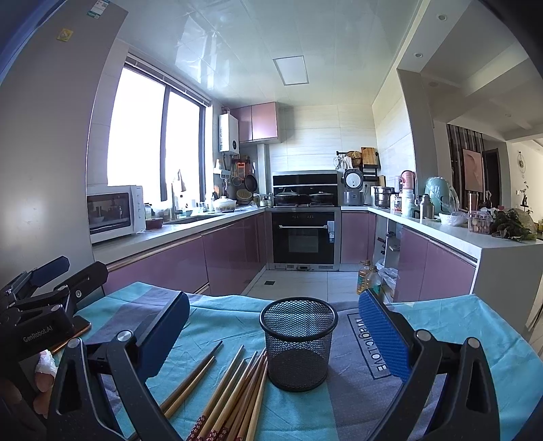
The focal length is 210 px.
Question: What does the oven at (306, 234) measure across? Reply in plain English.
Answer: Probably around 0.77 m.

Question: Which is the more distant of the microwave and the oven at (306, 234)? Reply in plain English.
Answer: The oven is the more distant one.

